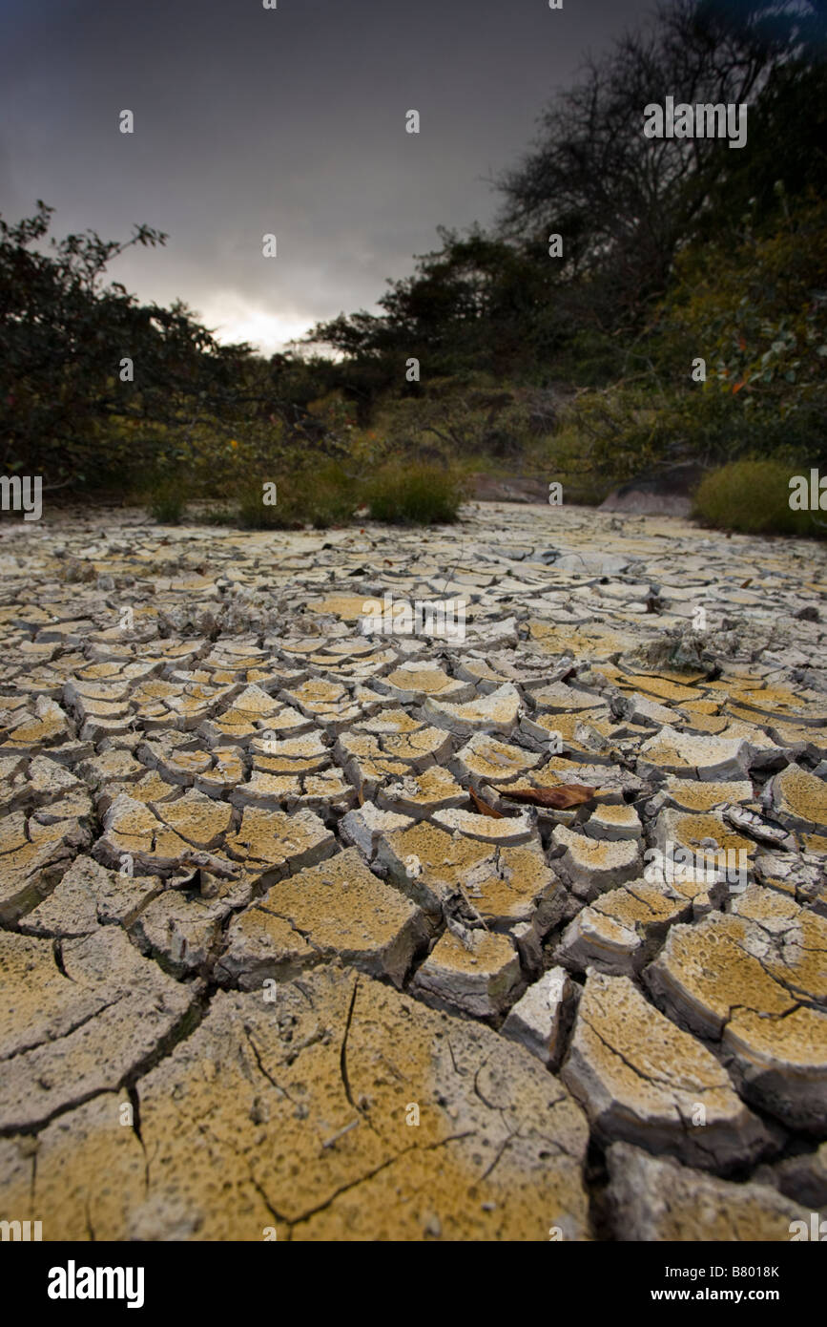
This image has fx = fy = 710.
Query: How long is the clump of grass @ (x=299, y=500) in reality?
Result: 0.60 meters.
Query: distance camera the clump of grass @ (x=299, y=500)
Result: 3.56 meters.
